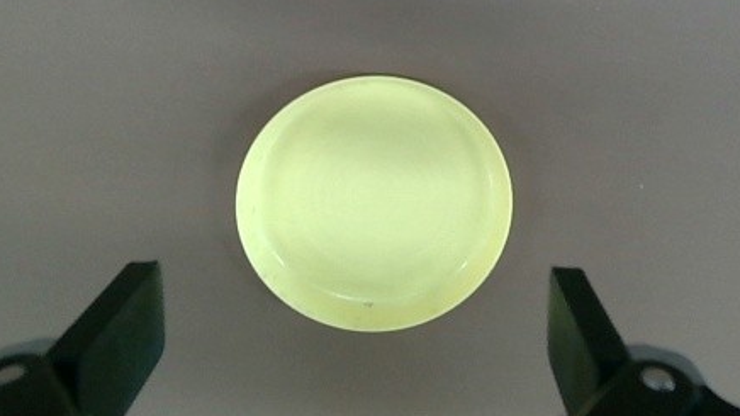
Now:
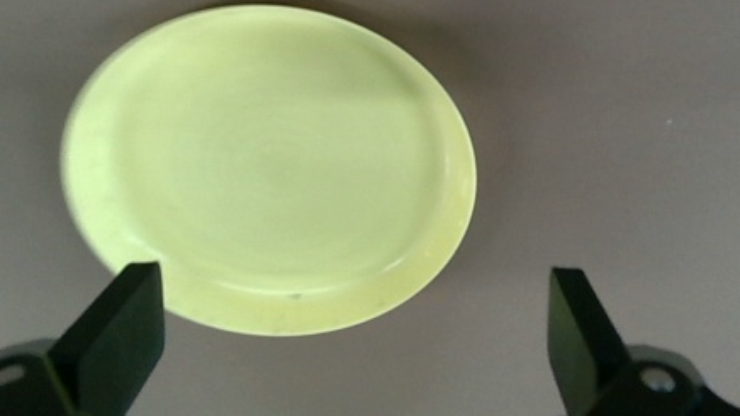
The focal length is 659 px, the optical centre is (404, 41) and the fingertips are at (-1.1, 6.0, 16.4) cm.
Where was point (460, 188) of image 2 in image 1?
[499, 221]
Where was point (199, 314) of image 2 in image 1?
[301, 308]
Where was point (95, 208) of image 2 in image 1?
[246, 214]
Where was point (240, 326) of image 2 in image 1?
[329, 321]
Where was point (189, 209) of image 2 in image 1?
[306, 224]
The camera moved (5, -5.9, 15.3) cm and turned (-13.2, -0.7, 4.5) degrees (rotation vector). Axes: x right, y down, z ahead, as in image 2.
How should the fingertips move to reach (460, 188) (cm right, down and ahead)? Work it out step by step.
In image 1: (499, 221)
Lens distortion: small
With the camera's turn undone = (499, 221) rotated by (13.2, 0.7, -4.5) degrees = (511, 57)
Parallax in y = 57 - 188 = -131 px
Pixels from centre = 57 - 41 = 16 px
Depth = (focal length * move down - pixels from centre * move ahead) / parallax = (659 * (-5.9) - 16 * 15.3) / (-131) = (-3888.1 - 244.8) / (-131) = -4132.9 / (-131) = 31.5 cm
Right of the camera = (x - centre x) * depth / focal length = (460 - 404) * 31.5 / 659 = 2.7 cm
Down from the camera = (y - centre y) * depth / focal length = (188 - 41) * 31.5 / 659 = 7.0 cm
From the fingertips = (right, down, depth) - fingertips = (2.7, 7.0, 31.5) - (-1.1, 6.0, 16.4) = (3.8, 1.0, 15.1) cm
If I closed now, would that point be between the fingertips? no
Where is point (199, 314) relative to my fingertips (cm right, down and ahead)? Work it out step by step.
In image 1: (301, 308)
Lens distortion: small
With the camera's turn undone = (301, 308) rotated by (13.2, 0.7, -4.5) degrees = (330, 150)
Parallax in y = 150 - 314 = -164 px
Pixels from centre = 150 - 41 = 109 px
Depth = (focal length * move down - pixels from centre * move ahead) / parallax = (659 * (-5.9) - 109 * 15.3) / (-164) = (-3888.1 - 1667.7) / (-164) = -5555.8 / (-164) = 33.9 cm
Right of the camera ≈ -10.7 cm
Down from the camera ≈ 14.2 cm
From the fingertips = (right, down, depth) - fingertips = (-10.7, 14.2, 33.9) - (-1.1, 6.0, 16.4) = (-9.6, 8.2, 17.5) cm
If I closed now, would that point be between the fingertips? no
